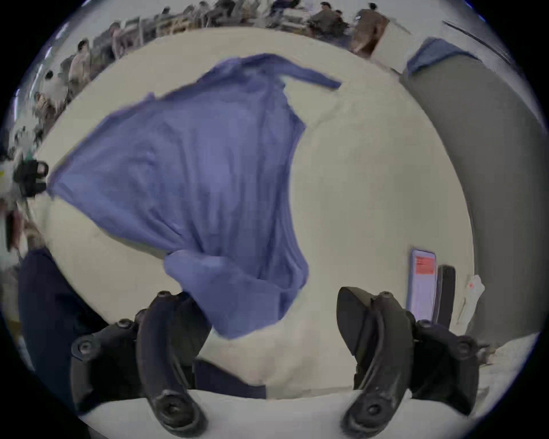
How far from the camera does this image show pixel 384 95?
347 millimetres
